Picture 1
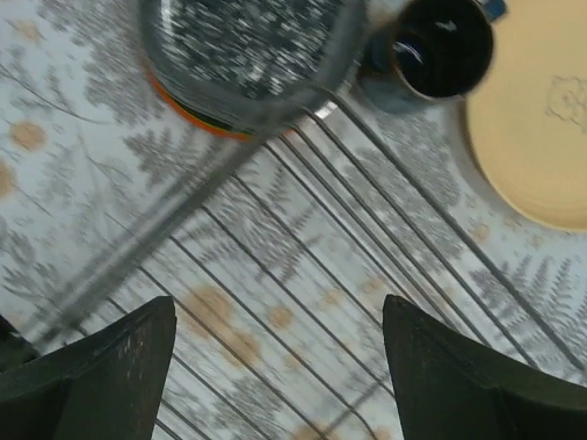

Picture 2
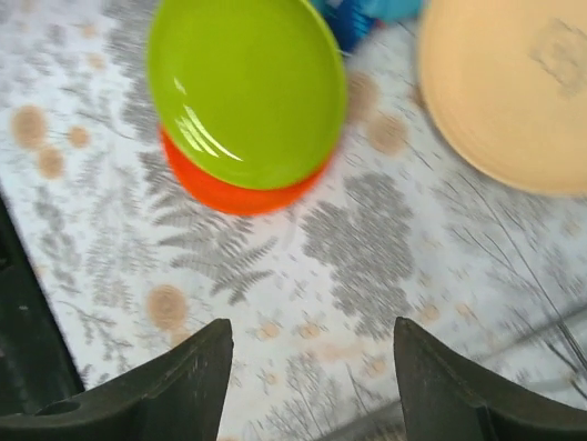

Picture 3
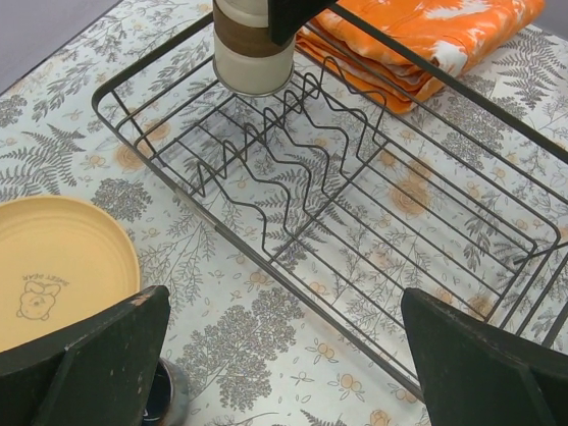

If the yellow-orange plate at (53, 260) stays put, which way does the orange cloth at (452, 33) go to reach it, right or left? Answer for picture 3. left
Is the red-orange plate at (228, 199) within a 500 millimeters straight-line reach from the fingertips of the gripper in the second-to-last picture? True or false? true
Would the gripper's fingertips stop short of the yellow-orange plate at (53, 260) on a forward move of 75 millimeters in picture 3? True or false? true
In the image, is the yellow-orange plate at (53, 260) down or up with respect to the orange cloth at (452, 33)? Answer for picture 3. down
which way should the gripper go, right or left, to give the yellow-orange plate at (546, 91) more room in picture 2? left
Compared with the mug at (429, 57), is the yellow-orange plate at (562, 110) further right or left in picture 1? right
